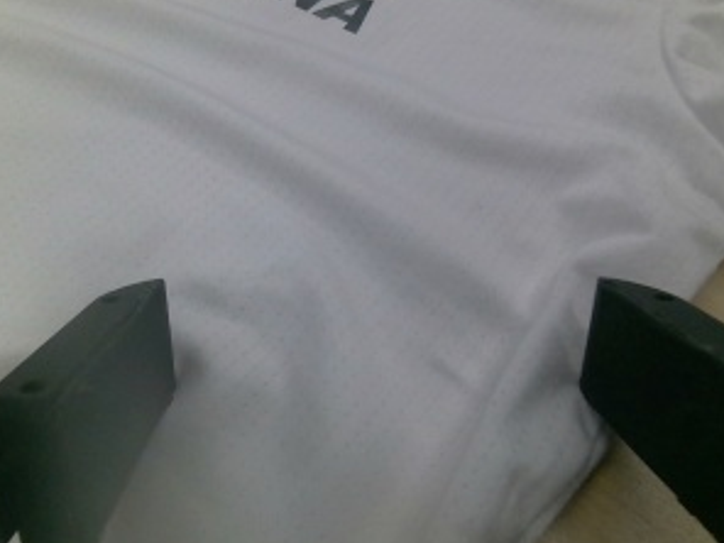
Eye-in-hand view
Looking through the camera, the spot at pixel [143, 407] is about eight centimetres away.
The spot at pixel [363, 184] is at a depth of twelve centimetres.
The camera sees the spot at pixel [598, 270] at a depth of eleven centimetres.
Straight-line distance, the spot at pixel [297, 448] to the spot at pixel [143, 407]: three centimetres.
